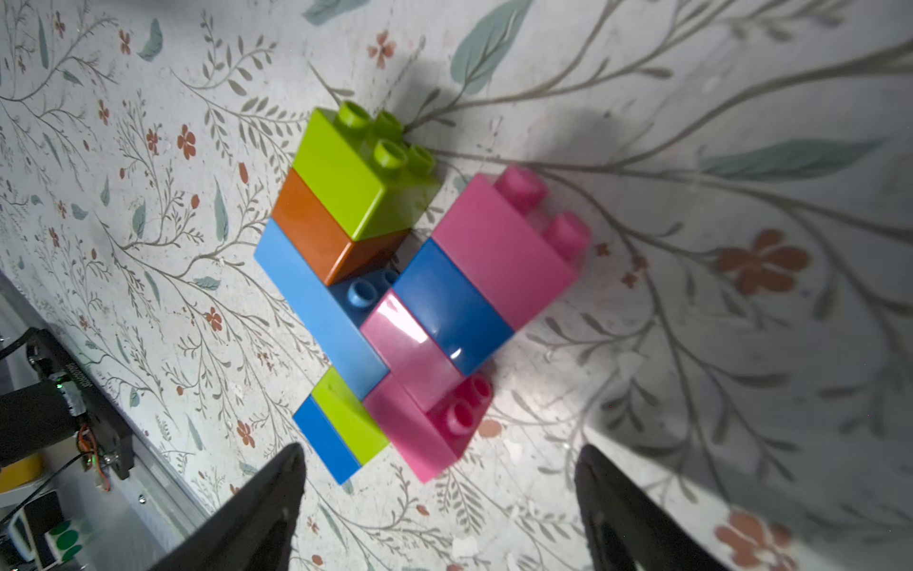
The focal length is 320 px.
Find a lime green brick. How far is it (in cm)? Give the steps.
Location: (350, 419)
Edges: (320, 379), (375, 454)
Size in the image = √((375 - 320)² + (454 - 379)²) = 93 px
Physical size ≈ 3.1 cm
Depth = focal length × physical size / size in the image = 320 × 3.1 / 93 = 10.7 cm
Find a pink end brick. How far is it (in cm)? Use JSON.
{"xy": [515, 252], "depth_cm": 7.3}
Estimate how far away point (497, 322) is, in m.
0.078
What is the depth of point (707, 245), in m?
0.081
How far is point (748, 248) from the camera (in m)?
0.078
